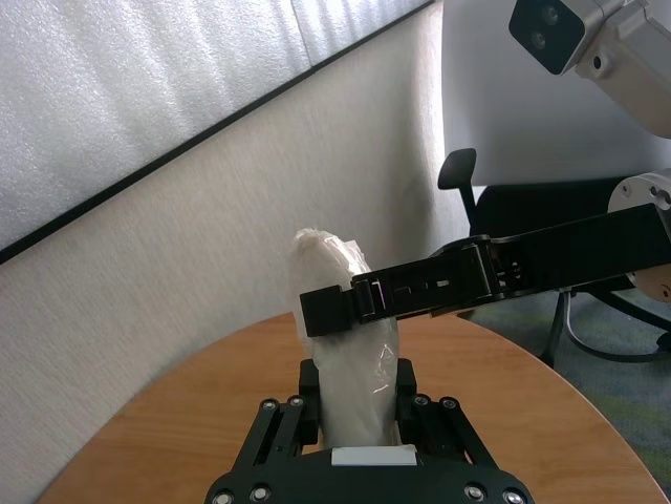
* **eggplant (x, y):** No eggplant visible
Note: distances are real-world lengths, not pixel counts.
* **Euclidean distance the point at (x=420, y=33) to the point at (x=598, y=312):** 109 cm
* **distance camera to the point at (x=460, y=484):** 10 cm
* **sensor-to-black office chair at (x=461, y=179) distance:** 119 cm
